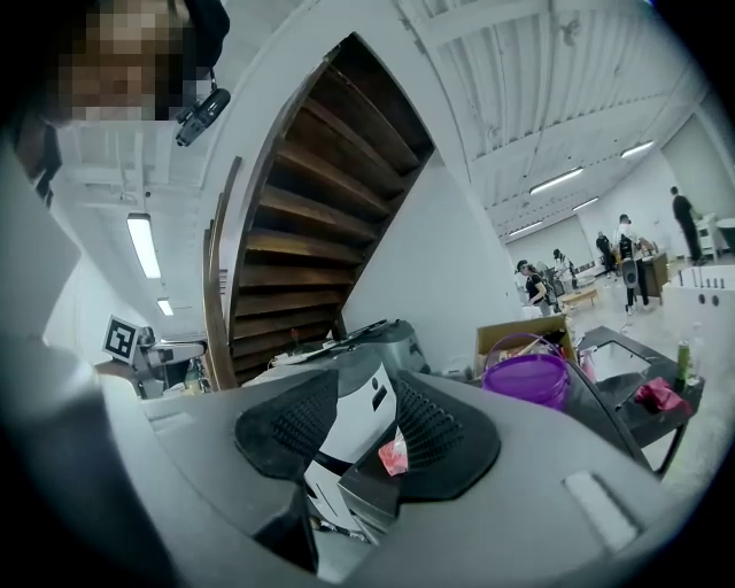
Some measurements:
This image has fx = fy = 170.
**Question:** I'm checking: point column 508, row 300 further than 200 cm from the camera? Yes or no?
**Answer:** no

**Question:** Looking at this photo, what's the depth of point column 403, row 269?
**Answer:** 164 cm

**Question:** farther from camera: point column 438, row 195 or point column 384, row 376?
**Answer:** point column 438, row 195

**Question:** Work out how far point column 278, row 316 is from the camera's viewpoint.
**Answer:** 159 cm

